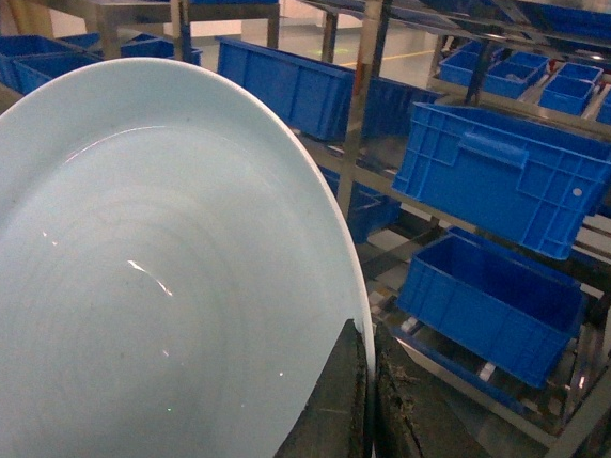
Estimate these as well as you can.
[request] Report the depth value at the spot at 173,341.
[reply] 129 millimetres
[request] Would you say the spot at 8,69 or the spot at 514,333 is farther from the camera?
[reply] the spot at 8,69
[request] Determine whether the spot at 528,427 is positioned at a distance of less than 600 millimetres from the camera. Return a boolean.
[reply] false
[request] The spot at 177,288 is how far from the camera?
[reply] 133 millimetres
